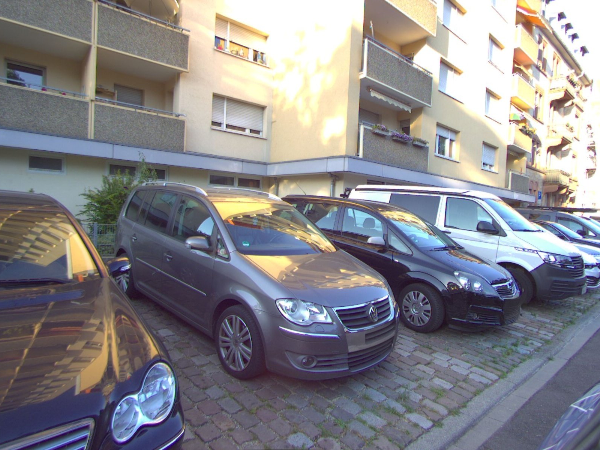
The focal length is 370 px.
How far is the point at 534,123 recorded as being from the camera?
85.1 ft

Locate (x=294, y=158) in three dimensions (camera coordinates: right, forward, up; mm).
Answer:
(-231, 14106, 2436)

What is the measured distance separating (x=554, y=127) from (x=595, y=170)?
1370 cm

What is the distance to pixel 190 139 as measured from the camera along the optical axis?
12.9m

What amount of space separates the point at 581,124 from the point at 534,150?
9.76 metres

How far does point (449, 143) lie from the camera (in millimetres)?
17776

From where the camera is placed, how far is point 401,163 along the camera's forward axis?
13.9 meters

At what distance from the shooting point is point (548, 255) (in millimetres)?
6232

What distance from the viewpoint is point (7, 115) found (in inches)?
365

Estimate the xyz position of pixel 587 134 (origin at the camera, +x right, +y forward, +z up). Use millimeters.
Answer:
(27327, 36641, 8305)

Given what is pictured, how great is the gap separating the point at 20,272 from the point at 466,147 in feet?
63.6

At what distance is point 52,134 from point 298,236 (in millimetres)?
8764

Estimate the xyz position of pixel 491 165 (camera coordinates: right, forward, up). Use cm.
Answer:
(1076, 2146, 320)

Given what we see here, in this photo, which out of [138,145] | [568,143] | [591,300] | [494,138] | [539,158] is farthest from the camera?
[568,143]

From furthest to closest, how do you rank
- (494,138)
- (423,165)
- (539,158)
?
(539,158) → (494,138) → (423,165)

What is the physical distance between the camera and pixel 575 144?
102ft

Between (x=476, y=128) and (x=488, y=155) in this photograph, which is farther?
(x=488, y=155)

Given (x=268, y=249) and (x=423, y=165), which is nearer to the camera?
(x=268, y=249)

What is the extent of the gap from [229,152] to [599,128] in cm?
4323

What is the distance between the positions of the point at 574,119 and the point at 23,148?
122 ft

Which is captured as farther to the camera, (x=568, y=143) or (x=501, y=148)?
(x=568, y=143)

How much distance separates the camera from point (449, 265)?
4766 millimetres

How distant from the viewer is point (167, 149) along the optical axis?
11.7m
